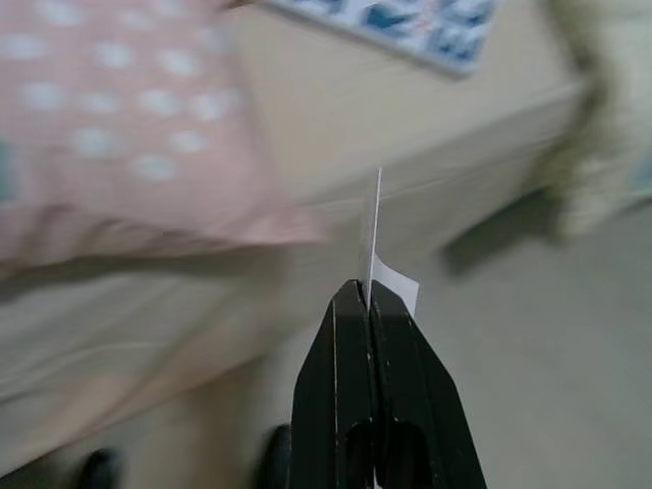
Query: what is distance of the spot at x=149, y=157 to the camera
Result: Roughly 21.7 cm.
Query: Find the distance between the spot at x=141, y=236 and the camera.
Result: Roughly 24.5 cm.
Query: In three-dimensional space, how far apart are the spot at x=141, y=236 and the spot at x=256, y=243?
Result: Roughly 6.9 cm.
Query: Estimate how far from the lens the spot at x=582, y=216 is.
Result: Roughly 50.1 cm.
Query: From the camera, how far is the spot at x=589, y=107?
Result: Roughly 45.0 cm.
